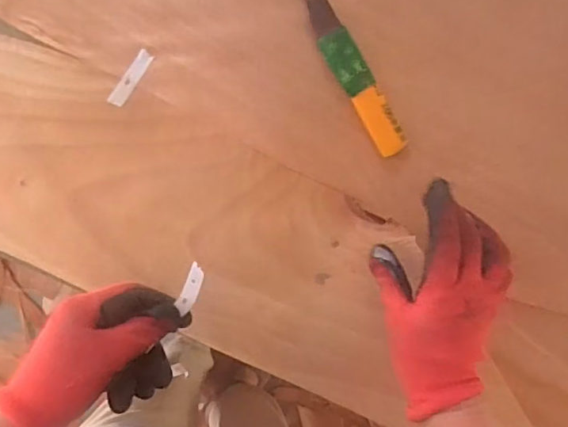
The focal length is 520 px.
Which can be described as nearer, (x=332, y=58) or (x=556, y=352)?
(x=332, y=58)

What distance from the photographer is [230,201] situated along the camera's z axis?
475 millimetres

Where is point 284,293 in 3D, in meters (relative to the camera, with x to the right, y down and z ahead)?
(0.000, 0.076, 0.493)

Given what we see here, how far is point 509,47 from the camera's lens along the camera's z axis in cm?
50.0

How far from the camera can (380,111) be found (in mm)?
470

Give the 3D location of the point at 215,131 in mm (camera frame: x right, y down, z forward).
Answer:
(-60, -72, 463)

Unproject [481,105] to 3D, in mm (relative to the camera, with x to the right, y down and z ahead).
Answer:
(186, -101, 497)

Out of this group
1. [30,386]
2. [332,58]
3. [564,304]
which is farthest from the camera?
[564,304]

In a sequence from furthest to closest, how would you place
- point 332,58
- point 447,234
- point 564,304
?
point 564,304 > point 332,58 > point 447,234

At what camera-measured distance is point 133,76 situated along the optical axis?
456 mm

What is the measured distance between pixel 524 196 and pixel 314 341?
24.3 cm

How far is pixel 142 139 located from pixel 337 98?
178mm

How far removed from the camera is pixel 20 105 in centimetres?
45.0

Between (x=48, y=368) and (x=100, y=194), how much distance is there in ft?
0.576

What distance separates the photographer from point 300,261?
0.487 m

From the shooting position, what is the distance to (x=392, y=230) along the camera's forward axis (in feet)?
1.552

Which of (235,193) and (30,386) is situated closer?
(30,386)

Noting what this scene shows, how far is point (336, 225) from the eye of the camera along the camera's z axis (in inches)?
18.68

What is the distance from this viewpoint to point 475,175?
19.38 inches

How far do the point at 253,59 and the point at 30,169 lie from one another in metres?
0.220

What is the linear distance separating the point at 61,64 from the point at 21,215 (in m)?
0.138

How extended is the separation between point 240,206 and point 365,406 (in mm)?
221
